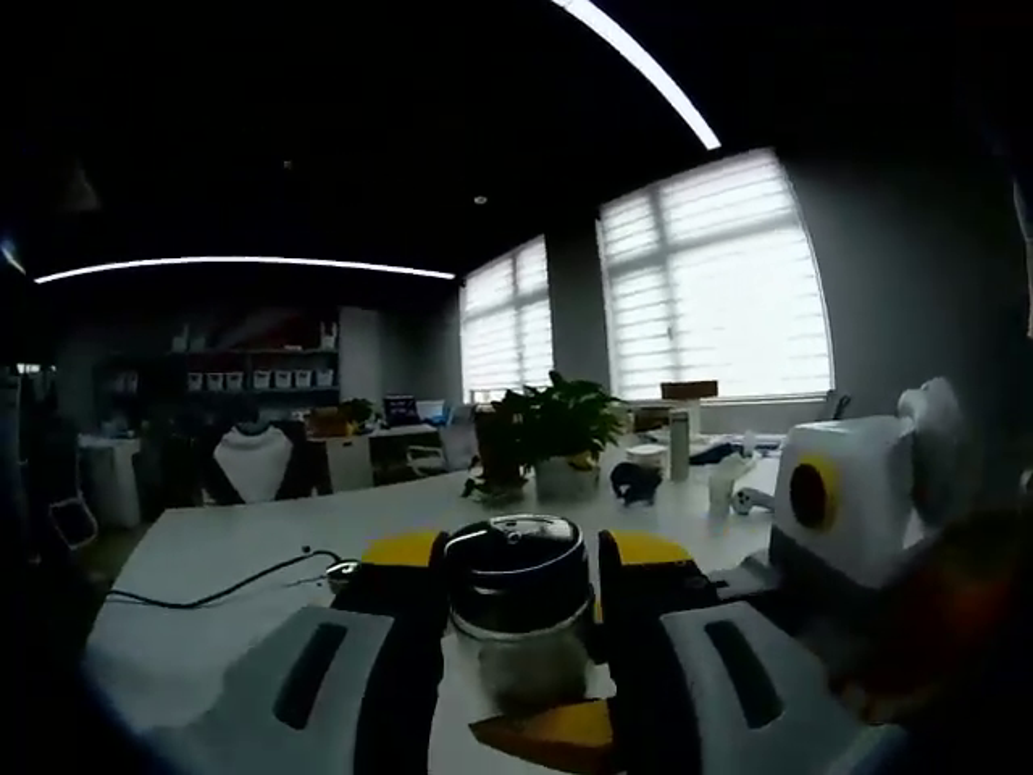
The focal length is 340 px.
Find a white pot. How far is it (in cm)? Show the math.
Location: (557, 480)
Edge pixels: (535, 479), (598, 479)
Apparent span = 598 - 535 = 63 px
Real span ~ 18.3 cm
Depth = focal length * real span / apparent span = 340 * 18.3 / 63 = 98.8 cm
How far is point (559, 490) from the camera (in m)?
0.926
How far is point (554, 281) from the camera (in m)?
3.124
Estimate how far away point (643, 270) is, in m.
2.446
